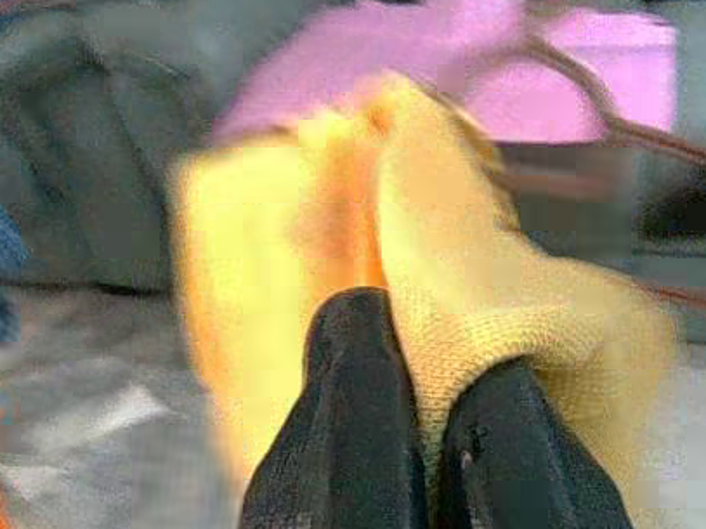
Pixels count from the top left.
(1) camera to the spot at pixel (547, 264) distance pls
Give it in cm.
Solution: Roughly 9.6 centimeters.
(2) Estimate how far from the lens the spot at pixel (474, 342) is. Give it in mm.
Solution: Roughly 71 millimeters.
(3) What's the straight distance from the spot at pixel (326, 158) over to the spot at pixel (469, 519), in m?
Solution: Roughly 0.093 meters.
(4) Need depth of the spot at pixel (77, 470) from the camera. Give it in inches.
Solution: Roughly 42.6 inches.
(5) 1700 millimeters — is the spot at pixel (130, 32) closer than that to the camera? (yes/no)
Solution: Yes.
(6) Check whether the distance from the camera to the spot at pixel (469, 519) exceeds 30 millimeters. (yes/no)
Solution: Yes.
